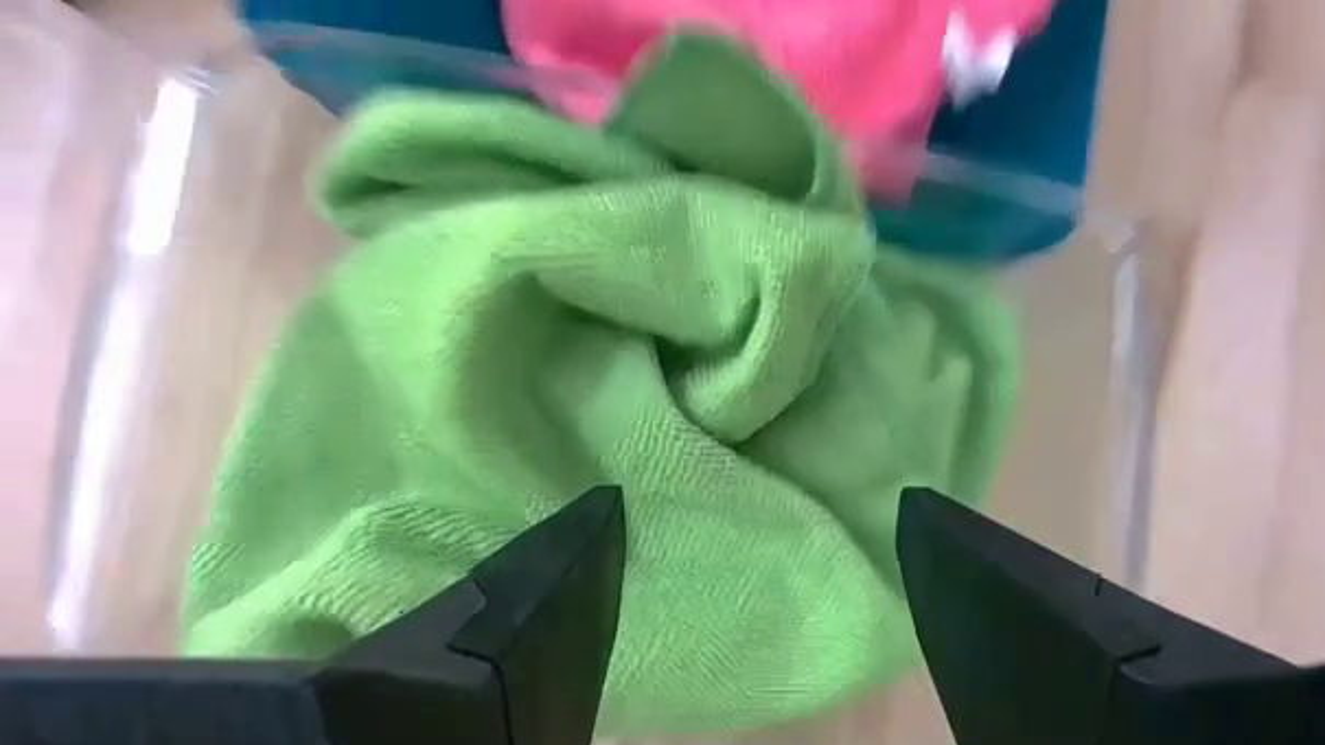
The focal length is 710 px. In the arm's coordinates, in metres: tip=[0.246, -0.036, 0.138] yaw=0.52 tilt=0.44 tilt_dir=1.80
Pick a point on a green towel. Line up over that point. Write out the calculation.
Green towel: pixel (616, 310)
Going straight down, the gripper lands at: (722, 502)
Gap right in the image ≈ -0.024 m
Gap up in the image ≈ 0.041 m
Image right, in the arm's axes = (cos(yaw), sin(yaw)) = (cos(0.52), sin(0.52)) = (0.868, 0.497)
Image up, in the arm's axes = (-sin(yaw), cos(yaw)) = (-0.497, 0.868)
Move = gap right × image right + gap up × image up = -0.024 × (0.868, 0.497) + 0.041 × (-0.497, 0.868) = (-0.041, 0.024) m
Target = tip + move = (0.246, -0.036) + (-0.041, 0.024) = (0.205, -0.012) m
Length of the move = √((-0.041)² + 0.024²) = 0.048 m
Lined up before moving (within 0.02 m)? 0.048 ≥ 0.02, so no
